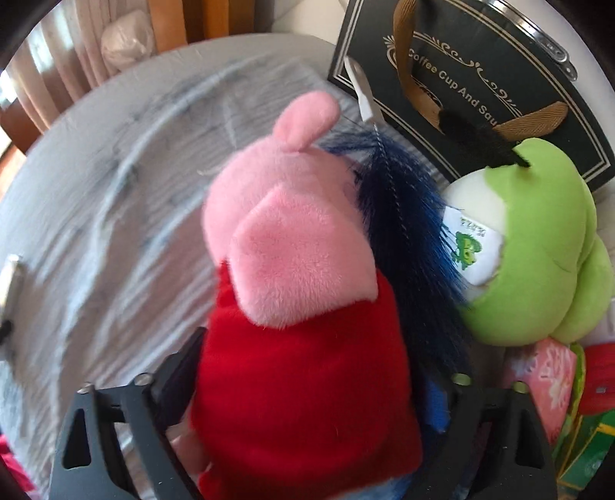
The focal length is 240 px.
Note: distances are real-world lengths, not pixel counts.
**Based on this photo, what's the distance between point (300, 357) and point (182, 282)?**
10.8 centimetres.

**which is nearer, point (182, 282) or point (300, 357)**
Point (300, 357).

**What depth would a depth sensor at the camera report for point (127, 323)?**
12.4 centimetres.

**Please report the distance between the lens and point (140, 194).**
15.0 centimetres.

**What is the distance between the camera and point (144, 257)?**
13.8 centimetres.

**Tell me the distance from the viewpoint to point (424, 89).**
14.3 centimetres.

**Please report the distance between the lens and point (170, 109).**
17.9 centimetres.

